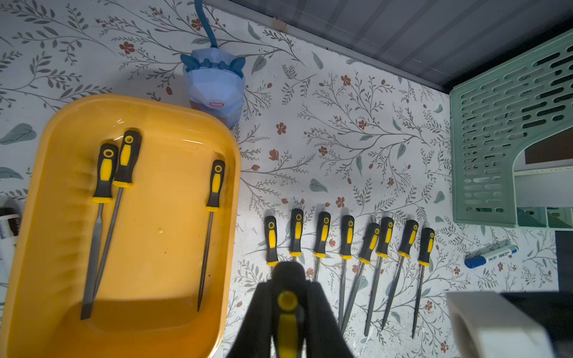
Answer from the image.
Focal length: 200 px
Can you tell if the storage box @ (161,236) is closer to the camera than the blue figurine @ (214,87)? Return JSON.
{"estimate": false}

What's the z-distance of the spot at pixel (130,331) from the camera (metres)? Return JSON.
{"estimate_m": 0.222}

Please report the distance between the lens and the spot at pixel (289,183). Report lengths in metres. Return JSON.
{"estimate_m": 0.295}

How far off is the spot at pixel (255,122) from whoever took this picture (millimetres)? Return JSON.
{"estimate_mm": 288}

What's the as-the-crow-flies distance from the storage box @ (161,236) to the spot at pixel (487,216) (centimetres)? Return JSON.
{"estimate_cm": 49.8}

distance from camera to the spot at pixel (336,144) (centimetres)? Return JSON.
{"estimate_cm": 32.4}

